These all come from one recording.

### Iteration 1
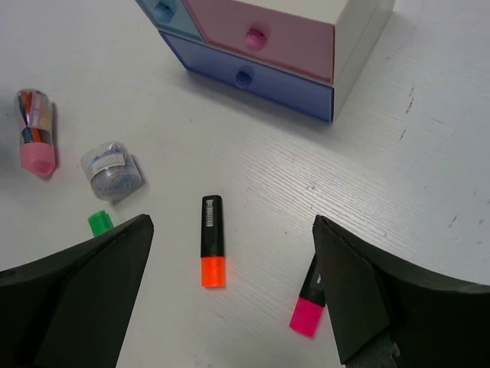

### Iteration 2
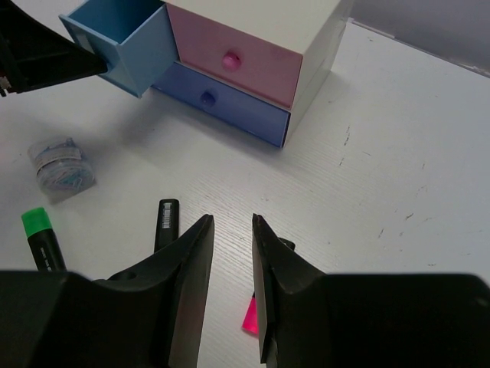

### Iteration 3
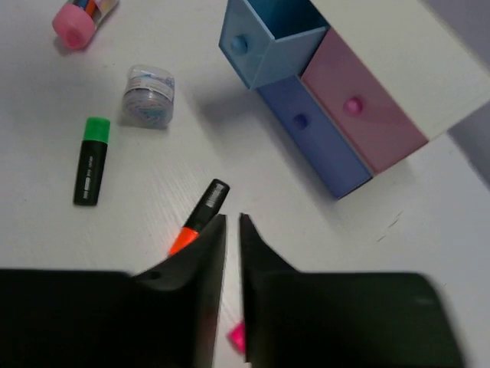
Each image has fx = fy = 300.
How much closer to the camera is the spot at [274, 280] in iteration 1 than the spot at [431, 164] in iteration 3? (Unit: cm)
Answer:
17
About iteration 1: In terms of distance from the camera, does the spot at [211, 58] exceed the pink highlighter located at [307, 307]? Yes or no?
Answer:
yes
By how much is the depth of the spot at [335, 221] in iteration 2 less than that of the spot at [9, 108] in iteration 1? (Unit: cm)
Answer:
15
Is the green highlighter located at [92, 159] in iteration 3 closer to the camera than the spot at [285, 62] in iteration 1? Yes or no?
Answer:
no
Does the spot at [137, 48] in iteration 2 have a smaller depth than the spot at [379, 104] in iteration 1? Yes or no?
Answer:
yes
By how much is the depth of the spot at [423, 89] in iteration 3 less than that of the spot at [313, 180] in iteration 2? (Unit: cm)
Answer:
9
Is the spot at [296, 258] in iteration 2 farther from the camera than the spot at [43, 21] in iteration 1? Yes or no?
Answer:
no
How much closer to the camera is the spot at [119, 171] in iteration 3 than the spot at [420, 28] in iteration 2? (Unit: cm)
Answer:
15
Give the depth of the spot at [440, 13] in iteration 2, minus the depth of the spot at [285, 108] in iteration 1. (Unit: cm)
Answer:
9
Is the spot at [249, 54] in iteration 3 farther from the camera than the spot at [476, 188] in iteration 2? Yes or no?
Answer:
no
